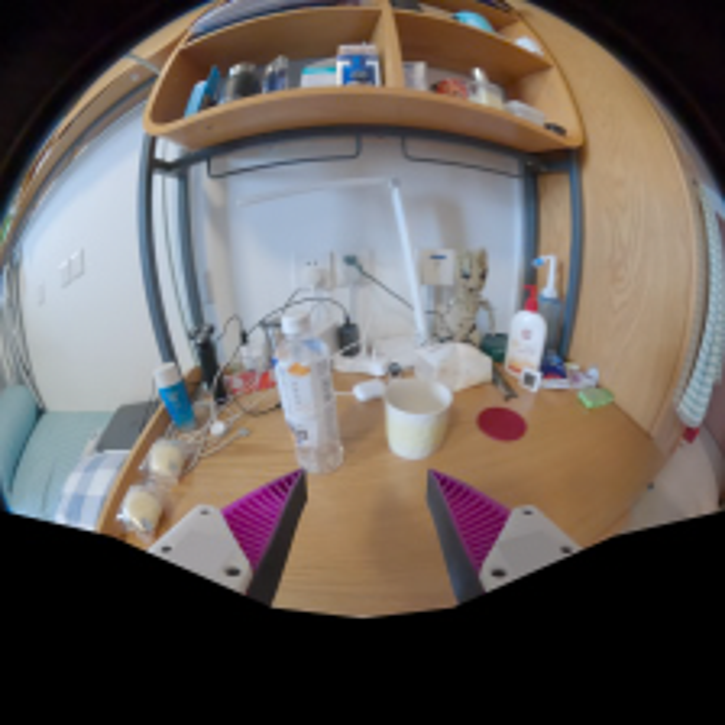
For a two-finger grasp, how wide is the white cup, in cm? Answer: 8.5
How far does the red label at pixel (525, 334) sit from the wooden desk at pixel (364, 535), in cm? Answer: 50.6
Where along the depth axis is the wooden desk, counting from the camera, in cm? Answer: 29.2
